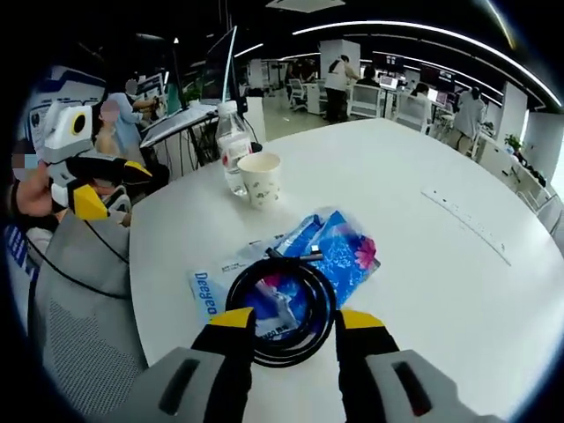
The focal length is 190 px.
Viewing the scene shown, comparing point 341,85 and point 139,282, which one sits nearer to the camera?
point 139,282

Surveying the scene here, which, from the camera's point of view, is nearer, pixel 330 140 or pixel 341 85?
pixel 330 140

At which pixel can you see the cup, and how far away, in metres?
[261,179], 0.265 metres

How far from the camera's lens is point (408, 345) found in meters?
0.144

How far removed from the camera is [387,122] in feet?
2.510

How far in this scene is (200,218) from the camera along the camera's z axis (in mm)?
314

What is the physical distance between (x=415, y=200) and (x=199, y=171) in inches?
20.89

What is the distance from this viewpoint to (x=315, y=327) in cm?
15.0

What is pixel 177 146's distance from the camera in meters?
1.333

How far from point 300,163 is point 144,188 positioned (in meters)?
1.389

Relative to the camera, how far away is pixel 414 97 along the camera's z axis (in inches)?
62.50

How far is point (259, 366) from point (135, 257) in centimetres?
29.1

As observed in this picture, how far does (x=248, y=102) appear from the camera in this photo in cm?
152.2

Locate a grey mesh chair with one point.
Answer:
(79,291)

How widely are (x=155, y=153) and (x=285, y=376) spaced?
6.011ft

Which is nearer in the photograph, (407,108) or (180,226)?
(180,226)

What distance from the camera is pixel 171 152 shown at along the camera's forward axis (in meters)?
1.329

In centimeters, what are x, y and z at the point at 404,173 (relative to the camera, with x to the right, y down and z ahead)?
(28.4, -12.2, 39.4)

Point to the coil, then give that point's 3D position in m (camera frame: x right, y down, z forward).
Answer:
[322, 291], at (0.030, 0.064, 0.160)

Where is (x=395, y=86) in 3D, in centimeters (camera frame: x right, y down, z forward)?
(182.2, -235.2, 222.0)
